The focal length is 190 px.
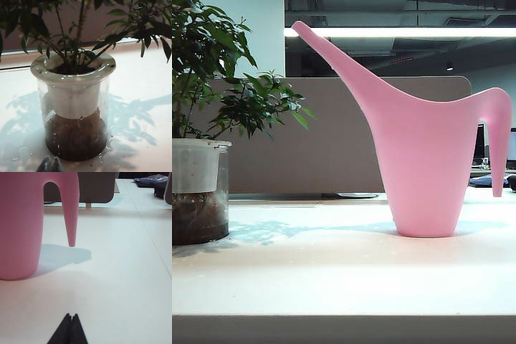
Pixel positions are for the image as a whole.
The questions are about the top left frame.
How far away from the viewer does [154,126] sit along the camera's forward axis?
1.146 ft

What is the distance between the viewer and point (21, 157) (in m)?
0.286

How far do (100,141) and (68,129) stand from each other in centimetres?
6.0

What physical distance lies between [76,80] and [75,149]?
0.115m

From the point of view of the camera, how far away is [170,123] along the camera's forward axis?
357mm

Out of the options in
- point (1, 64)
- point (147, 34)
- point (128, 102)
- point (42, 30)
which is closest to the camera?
point (42, 30)

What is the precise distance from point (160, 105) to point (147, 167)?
0.540 ft

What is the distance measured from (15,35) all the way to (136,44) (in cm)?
44.7

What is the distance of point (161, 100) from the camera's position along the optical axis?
422 mm

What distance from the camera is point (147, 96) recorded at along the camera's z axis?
1.431 feet

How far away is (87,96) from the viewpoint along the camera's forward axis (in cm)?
24.2

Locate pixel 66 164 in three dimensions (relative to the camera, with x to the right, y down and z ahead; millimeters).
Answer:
(-28, 113, 276)

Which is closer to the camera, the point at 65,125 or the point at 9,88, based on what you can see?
the point at 65,125

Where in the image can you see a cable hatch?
[0,66]

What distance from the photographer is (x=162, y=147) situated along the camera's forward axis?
1.005 feet

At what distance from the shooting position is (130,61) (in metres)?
0.611

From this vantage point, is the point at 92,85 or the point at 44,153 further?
the point at 44,153

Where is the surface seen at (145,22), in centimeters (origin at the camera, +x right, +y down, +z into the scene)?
(6.8, -7.4, 23.1)
